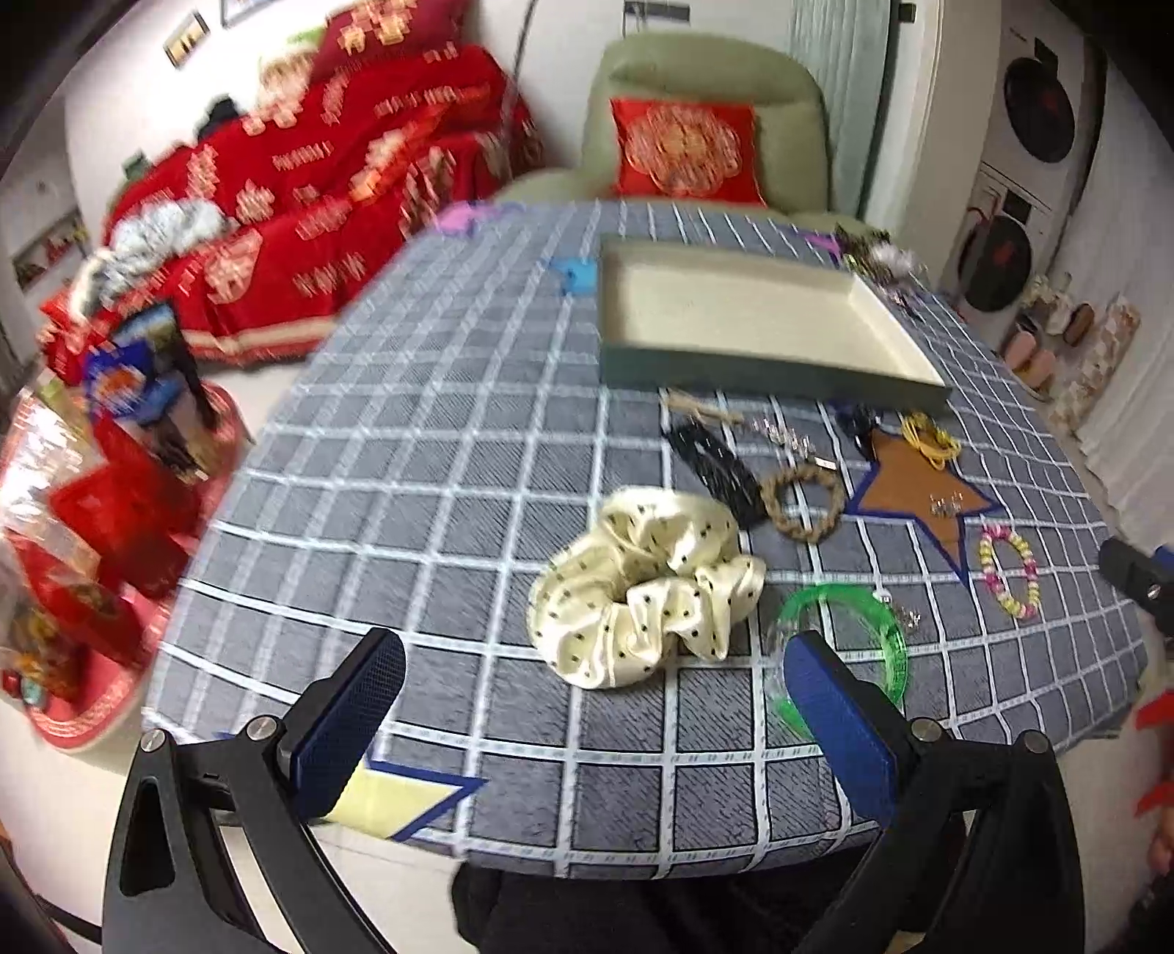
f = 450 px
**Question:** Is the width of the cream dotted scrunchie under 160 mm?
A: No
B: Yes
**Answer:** B

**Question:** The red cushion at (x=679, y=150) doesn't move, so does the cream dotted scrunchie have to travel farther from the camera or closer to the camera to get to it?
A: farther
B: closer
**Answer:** A

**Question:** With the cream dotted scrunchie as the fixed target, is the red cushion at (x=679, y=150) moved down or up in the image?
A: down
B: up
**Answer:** A

